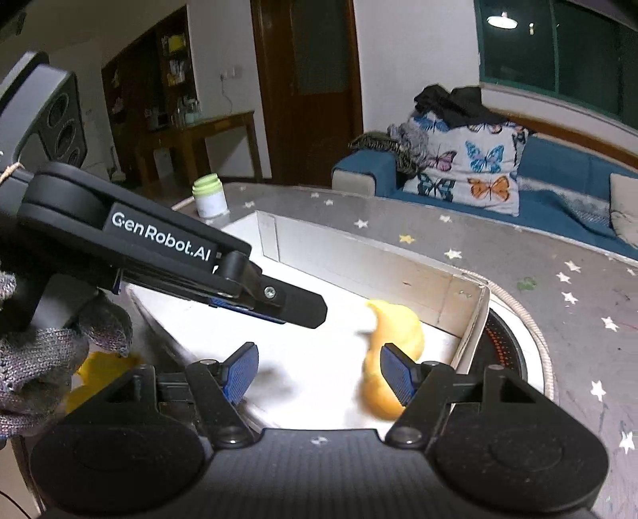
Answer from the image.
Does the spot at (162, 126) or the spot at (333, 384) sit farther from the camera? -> The spot at (162, 126) sits farther back.
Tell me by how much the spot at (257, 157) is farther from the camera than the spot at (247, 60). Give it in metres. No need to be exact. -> The spot at (257, 157) is farther by 0.5 m.
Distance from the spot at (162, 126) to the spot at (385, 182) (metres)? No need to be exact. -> About 3.5 m apart.
